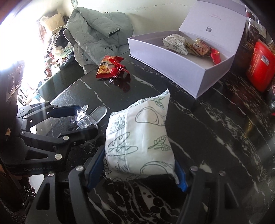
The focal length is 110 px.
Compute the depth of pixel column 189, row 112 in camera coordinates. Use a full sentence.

The distance from the camera to pixel column 189, row 112 is 14.9cm.

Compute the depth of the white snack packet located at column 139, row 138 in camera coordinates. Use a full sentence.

The distance from the camera to the white snack packet located at column 139, row 138 is 8.7cm.

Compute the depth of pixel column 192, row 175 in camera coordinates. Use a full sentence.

The distance from the camera to pixel column 192, row 175 is 6.5cm.

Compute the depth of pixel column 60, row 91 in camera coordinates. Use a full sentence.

The distance from the camera to pixel column 60, row 91 is 76.8cm.

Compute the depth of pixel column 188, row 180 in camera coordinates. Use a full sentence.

The distance from the camera to pixel column 188, row 180 is 6.3cm.

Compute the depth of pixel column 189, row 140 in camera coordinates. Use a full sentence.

The distance from the camera to pixel column 189, row 140 is 12.7cm.

